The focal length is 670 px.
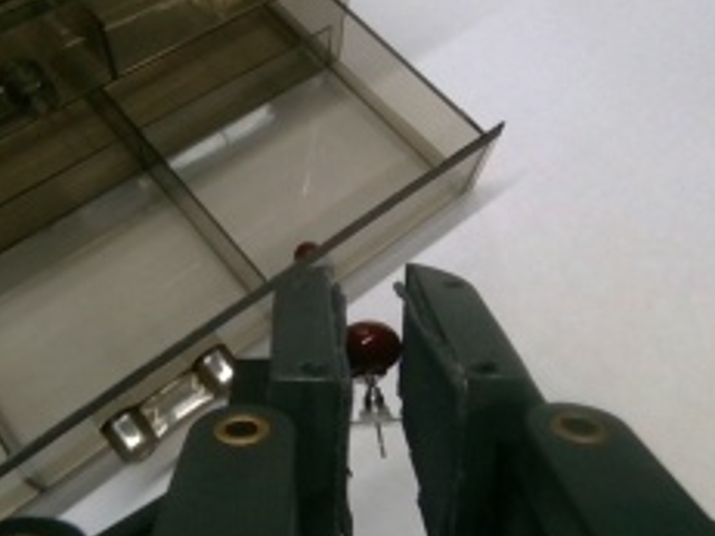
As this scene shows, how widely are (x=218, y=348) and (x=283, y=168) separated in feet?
0.239

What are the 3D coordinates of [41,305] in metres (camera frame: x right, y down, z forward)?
(-0.086, 0.010, 0.176)

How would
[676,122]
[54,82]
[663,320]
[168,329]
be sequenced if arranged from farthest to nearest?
[676,122] > [663,320] > [168,329] > [54,82]

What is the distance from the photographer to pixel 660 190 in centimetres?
22.6

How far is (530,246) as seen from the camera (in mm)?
209

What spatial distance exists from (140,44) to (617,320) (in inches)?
5.96

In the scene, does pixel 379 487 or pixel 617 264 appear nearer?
pixel 379 487

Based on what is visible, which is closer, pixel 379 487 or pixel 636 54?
pixel 379 487

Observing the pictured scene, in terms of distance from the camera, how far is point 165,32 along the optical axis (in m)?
0.171

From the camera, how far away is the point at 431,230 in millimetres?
207

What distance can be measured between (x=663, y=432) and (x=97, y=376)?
0.492ft

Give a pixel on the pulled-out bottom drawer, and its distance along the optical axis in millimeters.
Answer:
(106,333), 175 millimeters

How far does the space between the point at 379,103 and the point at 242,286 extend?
0.258 ft

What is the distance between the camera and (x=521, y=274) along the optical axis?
203mm

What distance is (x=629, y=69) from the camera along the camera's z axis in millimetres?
253

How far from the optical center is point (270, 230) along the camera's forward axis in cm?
19.8

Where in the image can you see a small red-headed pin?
(372, 348)

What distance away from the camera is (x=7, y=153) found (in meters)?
0.162

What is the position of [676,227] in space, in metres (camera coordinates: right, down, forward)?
(0.099, -0.012, 0.219)
